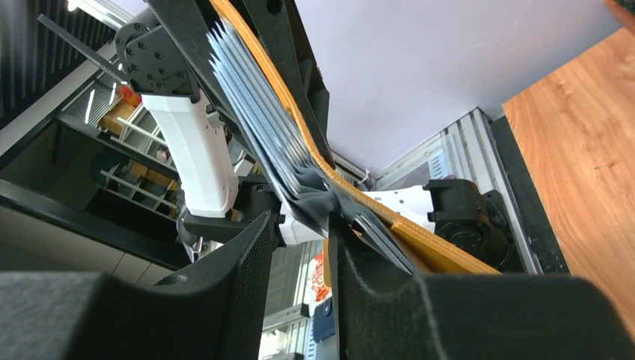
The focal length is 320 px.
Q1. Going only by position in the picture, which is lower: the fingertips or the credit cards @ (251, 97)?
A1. the fingertips

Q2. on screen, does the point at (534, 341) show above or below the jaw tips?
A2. below

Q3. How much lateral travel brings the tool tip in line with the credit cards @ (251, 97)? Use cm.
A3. left by 2.0

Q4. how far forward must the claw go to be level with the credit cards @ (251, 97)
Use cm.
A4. 2.8

